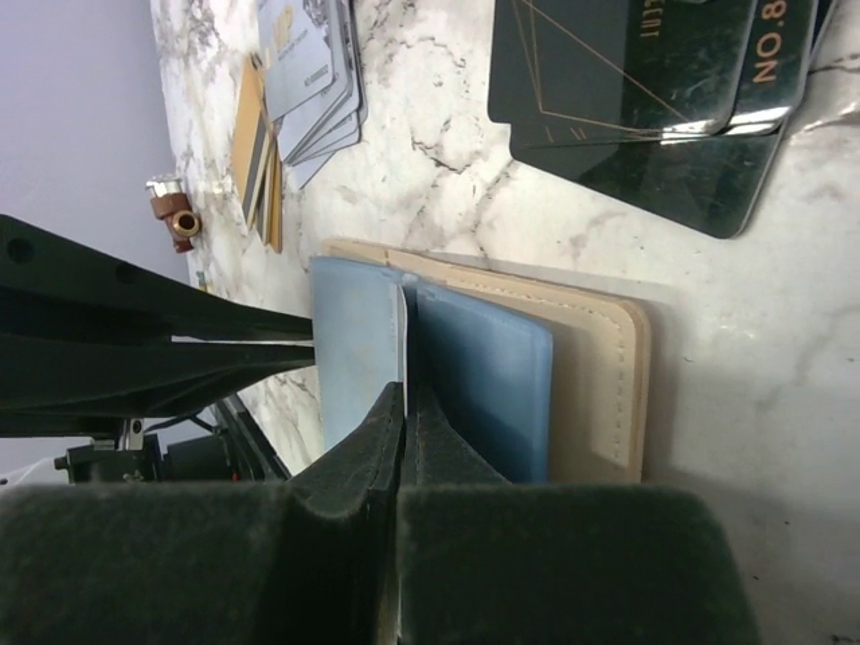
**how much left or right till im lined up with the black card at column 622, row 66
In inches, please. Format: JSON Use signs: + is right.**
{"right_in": 1.4}

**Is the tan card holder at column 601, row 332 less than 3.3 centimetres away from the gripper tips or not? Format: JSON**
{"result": false}

